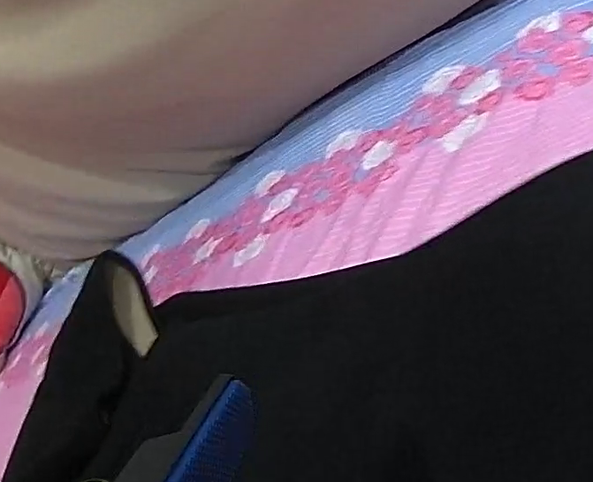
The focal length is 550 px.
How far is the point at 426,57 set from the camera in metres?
0.476

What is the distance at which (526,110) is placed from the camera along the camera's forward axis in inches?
12.30

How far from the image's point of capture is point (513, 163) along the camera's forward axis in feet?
0.926

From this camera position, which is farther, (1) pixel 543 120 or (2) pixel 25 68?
(2) pixel 25 68

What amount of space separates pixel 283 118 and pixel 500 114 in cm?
29.0

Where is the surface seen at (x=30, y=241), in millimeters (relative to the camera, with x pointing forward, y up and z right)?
(766, -1, -413)

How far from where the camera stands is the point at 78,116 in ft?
1.773

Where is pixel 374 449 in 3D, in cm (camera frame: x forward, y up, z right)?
(18.9, -7.6, 2.6)

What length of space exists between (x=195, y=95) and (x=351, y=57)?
0.158m

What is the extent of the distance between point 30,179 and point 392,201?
1.708 feet

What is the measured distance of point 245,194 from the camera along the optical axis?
55.4 cm

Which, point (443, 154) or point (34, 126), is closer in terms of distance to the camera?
point (443, 154)

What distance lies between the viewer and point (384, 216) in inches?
13.40

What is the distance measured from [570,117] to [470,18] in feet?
0.749

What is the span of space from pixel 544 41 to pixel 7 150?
62.1 centimetres

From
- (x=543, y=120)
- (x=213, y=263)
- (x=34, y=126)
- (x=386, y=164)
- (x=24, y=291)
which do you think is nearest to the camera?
(x=543, y=120)

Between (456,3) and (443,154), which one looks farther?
(456,3)

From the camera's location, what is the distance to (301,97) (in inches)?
21.62

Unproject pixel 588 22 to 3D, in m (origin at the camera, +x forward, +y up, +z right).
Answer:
(0.334, 0.163, 0.205)

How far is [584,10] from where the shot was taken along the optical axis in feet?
1.144

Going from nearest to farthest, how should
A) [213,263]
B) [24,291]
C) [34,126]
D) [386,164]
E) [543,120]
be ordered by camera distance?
[543,120]
[386,164]
[213,263]
[34,126]
[24,291]

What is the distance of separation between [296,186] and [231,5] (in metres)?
0.172

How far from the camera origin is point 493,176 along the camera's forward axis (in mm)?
286
